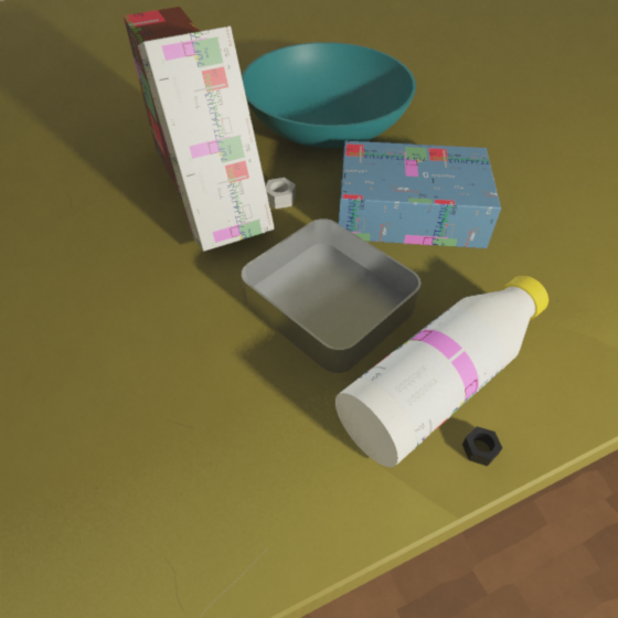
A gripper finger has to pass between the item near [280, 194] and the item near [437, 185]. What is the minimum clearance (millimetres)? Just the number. 42
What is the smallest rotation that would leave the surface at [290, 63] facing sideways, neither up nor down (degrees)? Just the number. 28
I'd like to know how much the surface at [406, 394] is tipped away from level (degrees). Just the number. 16
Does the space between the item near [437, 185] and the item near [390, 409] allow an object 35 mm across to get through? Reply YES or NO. YES
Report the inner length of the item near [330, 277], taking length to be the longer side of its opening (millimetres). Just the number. 103
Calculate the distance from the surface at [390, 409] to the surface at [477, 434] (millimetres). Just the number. 72
